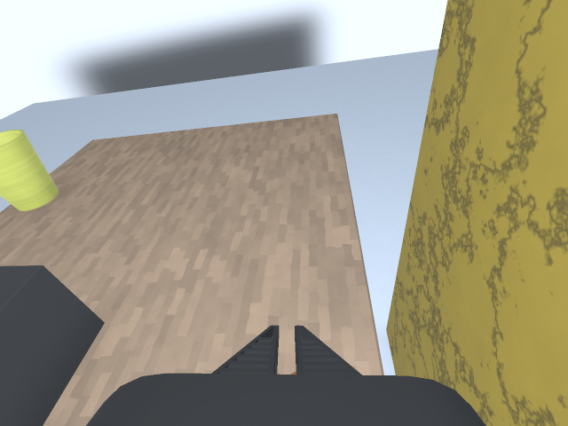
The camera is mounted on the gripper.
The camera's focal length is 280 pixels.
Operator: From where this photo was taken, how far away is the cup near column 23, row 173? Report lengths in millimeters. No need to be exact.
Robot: 396
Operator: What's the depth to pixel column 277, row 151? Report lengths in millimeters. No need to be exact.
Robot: 458
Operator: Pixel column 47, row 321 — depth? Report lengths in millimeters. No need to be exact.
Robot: 204
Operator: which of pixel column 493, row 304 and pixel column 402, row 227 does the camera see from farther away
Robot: pixel column 402, row 227
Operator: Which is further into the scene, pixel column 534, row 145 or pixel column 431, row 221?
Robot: pixel column 431, row 221
